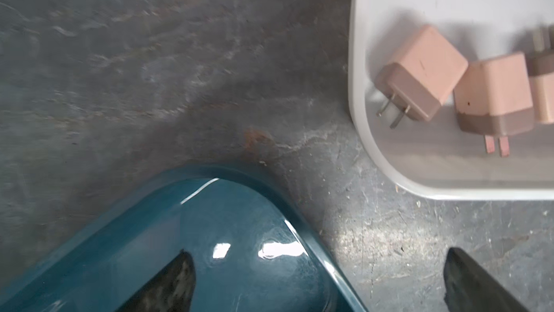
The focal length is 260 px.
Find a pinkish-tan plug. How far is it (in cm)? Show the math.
Pixel: (418, 78)
Endpoints: (392, 58), (442, 104)
Size in pixels = sqrt((442 - 392)**2 + (104 - 58)**2) = 68 px
True size ~ 4.2 cm
Distance from the camera = focal length * true size / size in pixels = 260 * 4.2 / 68 = 16.1 cm
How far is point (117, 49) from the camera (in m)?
0.172
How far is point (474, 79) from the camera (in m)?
0.177
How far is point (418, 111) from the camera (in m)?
0.166
